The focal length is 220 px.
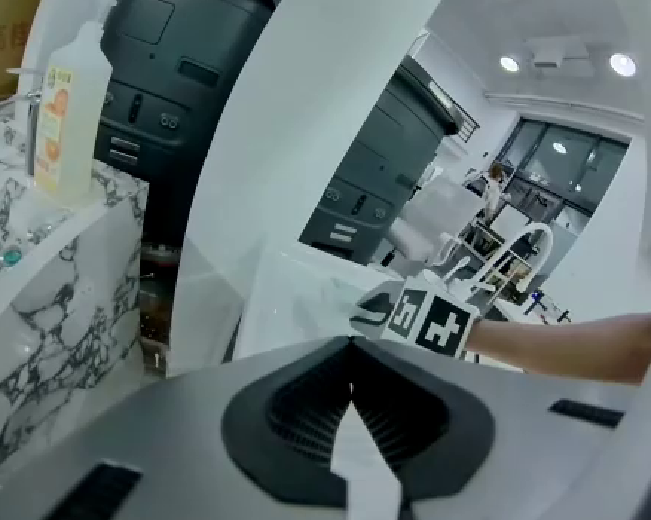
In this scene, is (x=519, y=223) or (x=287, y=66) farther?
(x=519, y=223)

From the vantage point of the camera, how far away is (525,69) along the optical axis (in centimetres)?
288.1

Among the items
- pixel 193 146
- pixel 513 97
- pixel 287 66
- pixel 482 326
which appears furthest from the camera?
pixel 513 97

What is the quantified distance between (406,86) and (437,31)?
244.75 inches

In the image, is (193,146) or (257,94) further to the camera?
(193,146)

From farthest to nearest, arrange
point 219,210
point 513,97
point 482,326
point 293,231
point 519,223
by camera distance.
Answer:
point 513,97 → point 519,223 → point 293,231 → point 219,210 → point 482,326

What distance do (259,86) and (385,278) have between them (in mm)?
461

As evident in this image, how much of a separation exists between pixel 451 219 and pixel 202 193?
1360mm

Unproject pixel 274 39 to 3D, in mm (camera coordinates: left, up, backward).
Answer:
(84, 318, -233)

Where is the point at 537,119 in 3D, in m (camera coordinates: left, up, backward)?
(-5.629, 3.591, -3.721)

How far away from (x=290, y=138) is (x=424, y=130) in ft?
1.92

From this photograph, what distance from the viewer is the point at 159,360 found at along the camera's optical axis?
25.88 inches

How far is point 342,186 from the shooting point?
2.318 feet

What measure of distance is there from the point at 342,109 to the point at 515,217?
9.552ft

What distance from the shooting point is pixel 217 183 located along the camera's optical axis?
36.0 centimetres

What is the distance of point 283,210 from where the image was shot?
1.333 feet

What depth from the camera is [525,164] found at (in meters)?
4.17

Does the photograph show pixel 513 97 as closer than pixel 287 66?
No

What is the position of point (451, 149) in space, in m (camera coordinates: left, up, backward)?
(-3.604, 3.135, -5.344)

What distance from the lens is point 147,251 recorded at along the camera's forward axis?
708 millimetres

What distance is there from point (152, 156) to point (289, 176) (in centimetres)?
53.4

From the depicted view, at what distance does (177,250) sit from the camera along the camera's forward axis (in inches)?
30.36

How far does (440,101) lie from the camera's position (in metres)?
0.54
